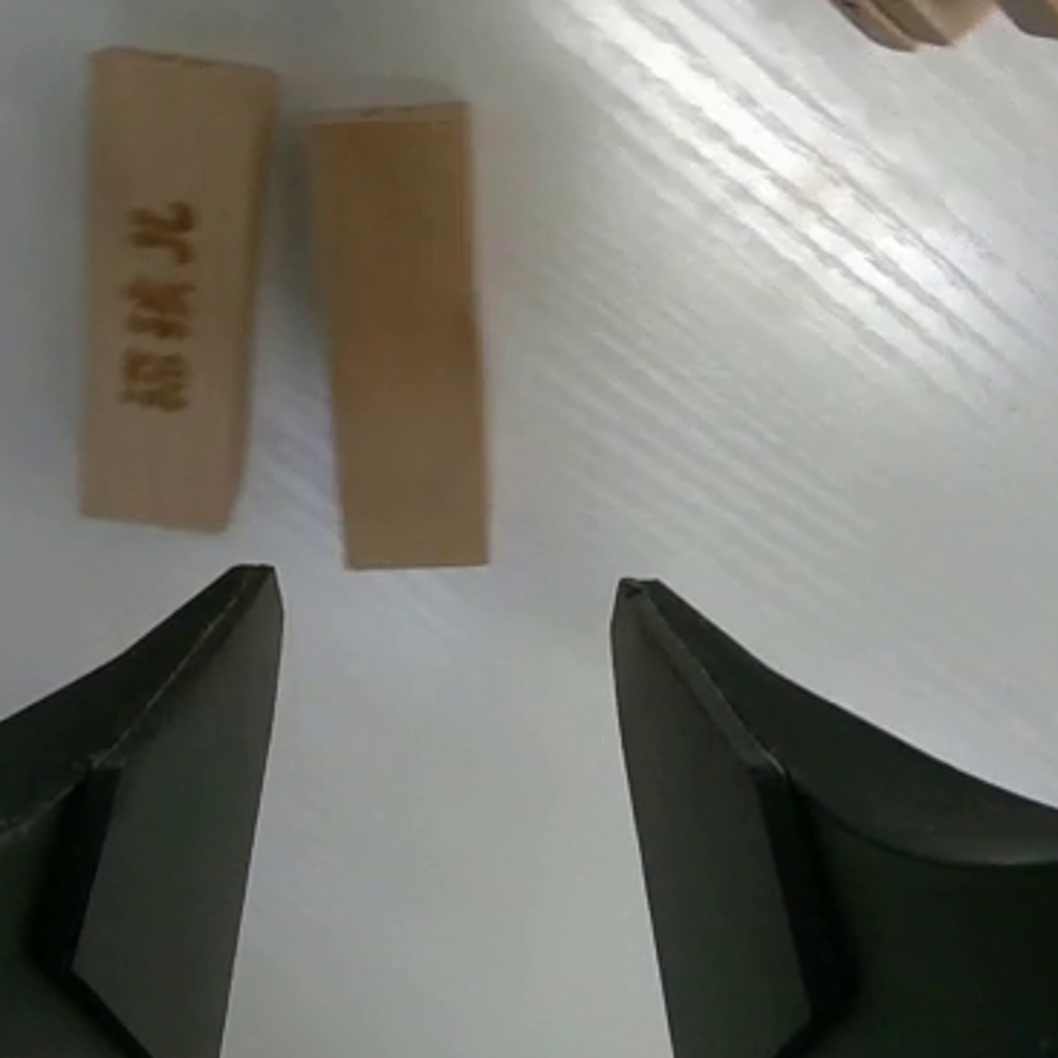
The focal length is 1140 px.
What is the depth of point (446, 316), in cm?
17.5
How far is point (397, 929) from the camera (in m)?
0.24
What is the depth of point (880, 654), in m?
0.21
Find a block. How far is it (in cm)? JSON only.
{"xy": [183, 128], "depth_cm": 16.5}
